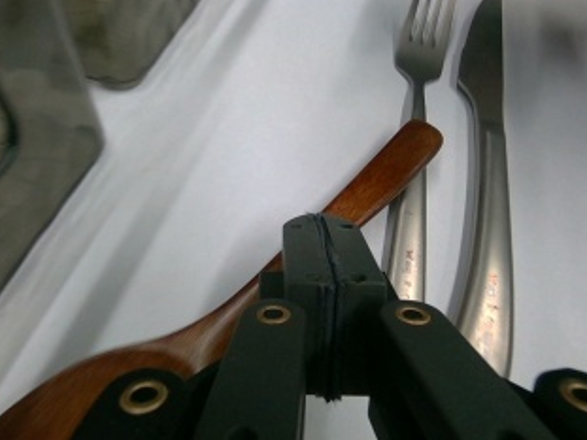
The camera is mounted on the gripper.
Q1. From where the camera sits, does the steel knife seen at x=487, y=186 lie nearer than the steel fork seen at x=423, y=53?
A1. yes

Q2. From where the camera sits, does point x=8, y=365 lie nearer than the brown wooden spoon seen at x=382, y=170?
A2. yes

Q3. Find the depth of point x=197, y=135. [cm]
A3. Looks like 15.5 cm.

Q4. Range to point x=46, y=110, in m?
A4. Estimated at 0.107 m.

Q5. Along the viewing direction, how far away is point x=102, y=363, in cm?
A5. 8.5 cm or so.

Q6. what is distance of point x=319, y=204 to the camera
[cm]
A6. About 14.5 cm from the camera.

